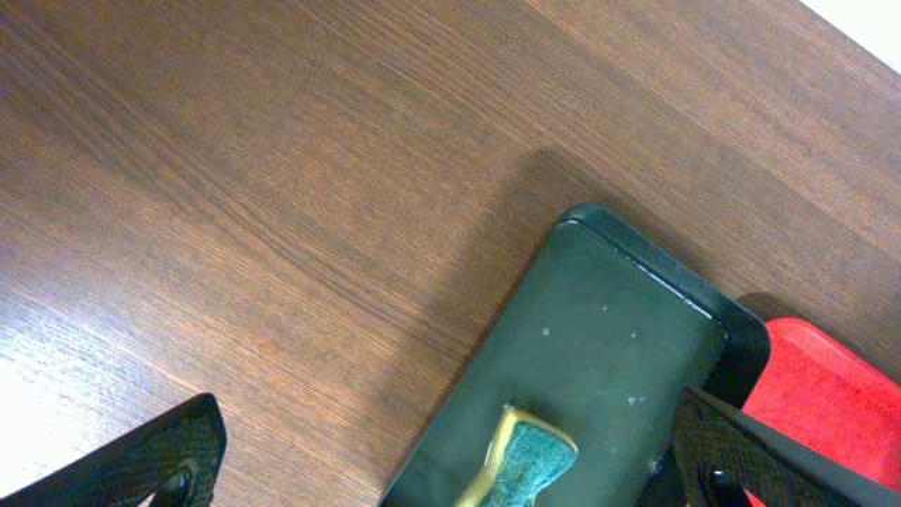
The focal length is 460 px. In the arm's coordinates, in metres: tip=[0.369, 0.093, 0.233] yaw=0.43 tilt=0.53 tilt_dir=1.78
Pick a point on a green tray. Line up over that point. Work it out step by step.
Green tray: pixel (617, 331)
Spot straight below the gripper: (407, 320)
Offset right in the picture ≈ 0.162 m
Offset up in the picture ≈ -0.008 m
Picture right, in the arm's axes = (cos(yaw), sin(yaw)) = (cos(0.43), sin(0.43)) = (0.909, 0.417)
Picture up, in the arm's axes = (-sin(yaw), cos(yaw)) = (-0.417, 0.909)
Move = offset right · picture right + offset up · picture up = 0.162 · (0.909, 0.417) + (-0.008) · (-0.417, 0.909) = (0.151, 0.060) m
Goal = tip + move = (0.369, 0.093) + (0.151, 0.060) = (0.520, 0.153) m
Distance to move = √(0.151² + 0.060²) = 0.162 m
Lined up before moving (within 0.02 m)? 0.162 ≥ 0.02, so no
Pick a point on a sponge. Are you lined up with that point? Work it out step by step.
Sponge: pixel (532, 451)
Spot straight below the gripper: (407, 320)
Offset right in the picture ≈ 0.087 m
Offset up in the picture ≈ -0.087 m
Picture right, in the arm's axes = (cos(yaw), sin(yaw)) = (cos(0.43), sin(0.43)) = (0.909, 0.417)
Picture up, in the arm's axes = (-sin(yaw), cos(yaw)) = (-0.417, 0.909)
Move = offset right · picture right + offset up · picture up = 0.087 · (0.909, 0.417) + (-0.087) · (-0.417, 0.909) = (0.115, -0.043) m
Goal = tip + move = (0.369, 0.093) + (0.115, -0.043) = (0.484, 0.050) m
Distance to move = √(0.115² + (-0.043)²) = 0.123 m
Lined up (within 0.02 m)? 0.123 ≥ 0.02, so no
